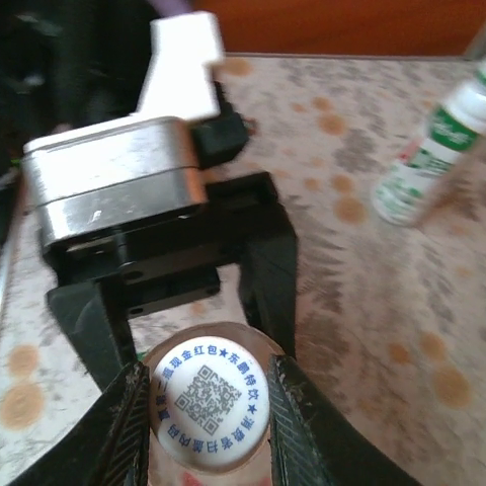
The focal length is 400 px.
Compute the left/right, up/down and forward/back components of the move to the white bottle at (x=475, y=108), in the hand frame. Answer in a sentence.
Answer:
Head 23.3 centimeters to the right, 2.7 centimeters up and 28.0 centimeters forward.
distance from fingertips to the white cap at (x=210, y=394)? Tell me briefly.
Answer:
Something like 1.0 centimeters.
